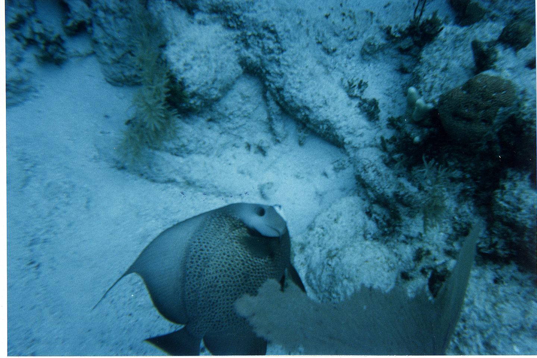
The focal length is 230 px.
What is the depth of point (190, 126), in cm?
52.6
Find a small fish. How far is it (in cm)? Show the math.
Location: (214, 276)
Edges: (155, 345), (273, 206)
Span in pixels = √((273 - 155)² + (345 - 206)²) = 182 px
True span ≈ 30.0 cm
Depth = focal length · true span / span in pixels = 230 · 30.0 / 182 = 37.9 cm
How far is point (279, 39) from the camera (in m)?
0.496
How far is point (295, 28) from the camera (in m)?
0.503
